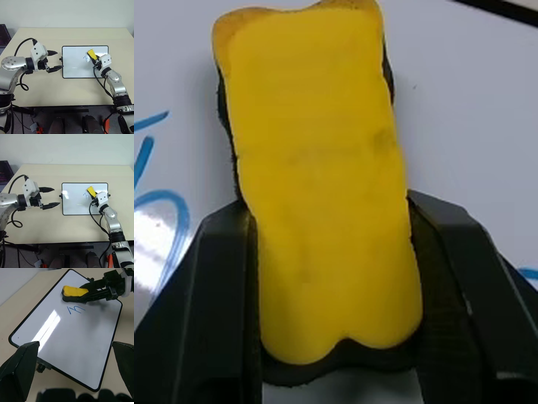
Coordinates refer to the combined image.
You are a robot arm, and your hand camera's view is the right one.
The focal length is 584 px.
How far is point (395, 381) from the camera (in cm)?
10.2
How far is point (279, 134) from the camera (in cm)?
9.9
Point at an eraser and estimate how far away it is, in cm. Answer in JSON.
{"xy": [315, 201], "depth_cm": 9.4}
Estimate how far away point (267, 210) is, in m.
0.093
